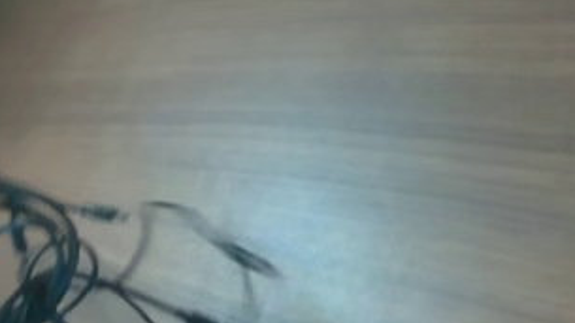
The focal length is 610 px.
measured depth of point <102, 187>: 58.9 cm
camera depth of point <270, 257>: 44.2 cm
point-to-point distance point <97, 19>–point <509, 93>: 51.6 cm
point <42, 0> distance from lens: 84.2 cm
